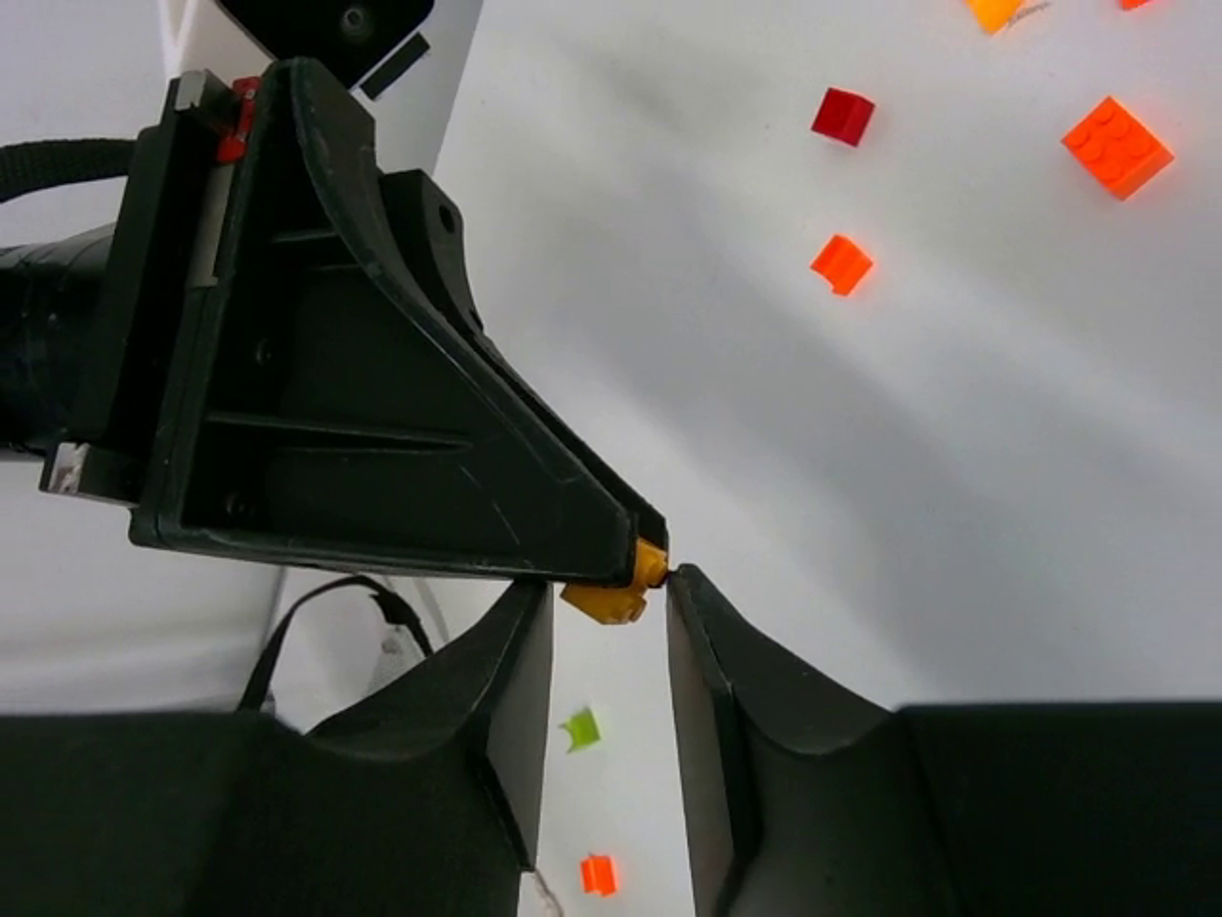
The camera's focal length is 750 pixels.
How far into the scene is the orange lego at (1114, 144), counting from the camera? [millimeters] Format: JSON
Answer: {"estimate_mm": 209}
